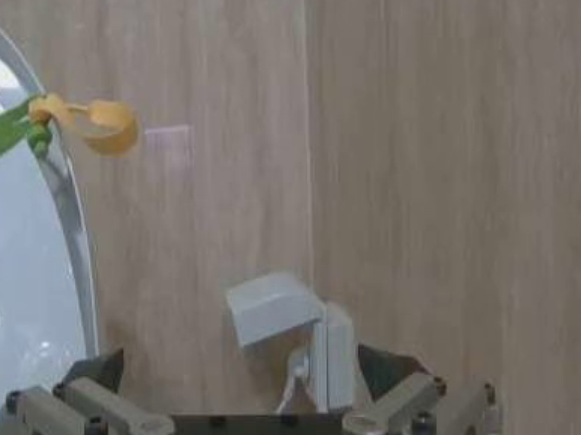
Question: How far is pixel (501, 148) away from pixel (134, 355)?
[1] 37.3 cm [2] 55.9 cm
Answer: 2

Question: Tell me the distance from the viewpoint to pixel (128, 238).
[1] 126.6 cm [2] 72.6 cm [3] 385.5 cm [4] 220.9 cm
Answer: 2

Question: What's the depth to the small white wall fitting at (286, 324)?
[1] 66.3 cm [2] 42.3 cm
Answer: 1

